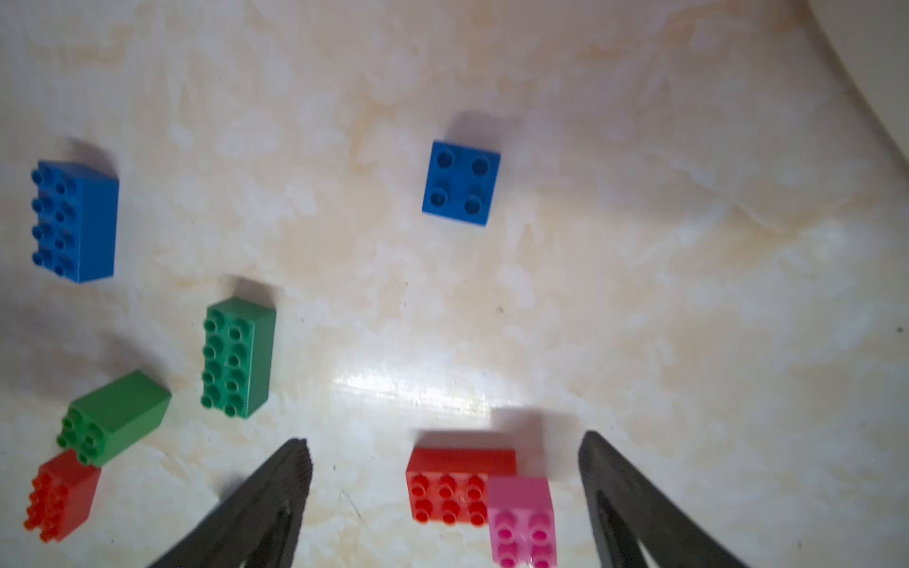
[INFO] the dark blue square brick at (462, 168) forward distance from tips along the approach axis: 8.9 cm
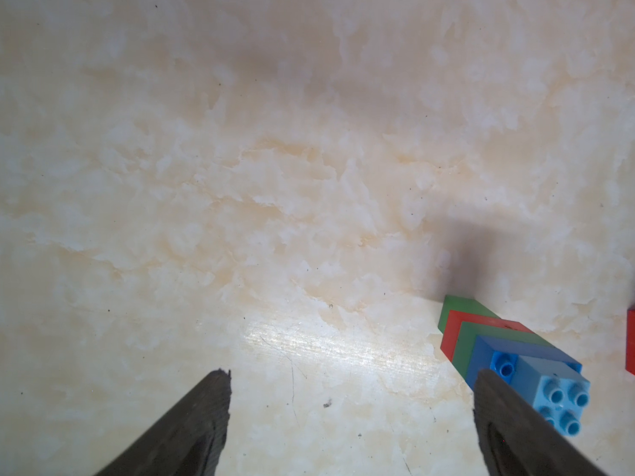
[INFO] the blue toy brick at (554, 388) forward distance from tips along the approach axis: 3.7 cm
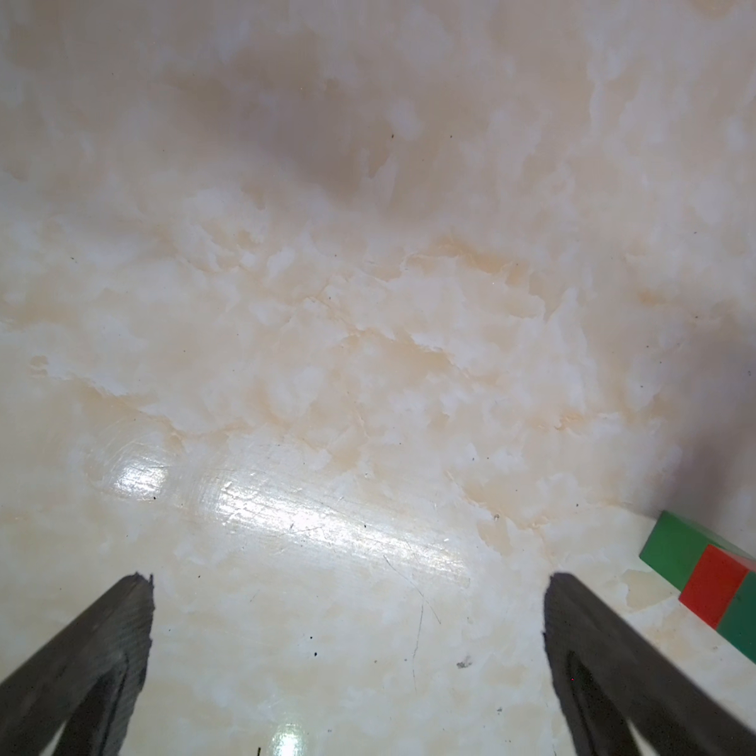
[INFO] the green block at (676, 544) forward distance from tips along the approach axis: 10.7 cm
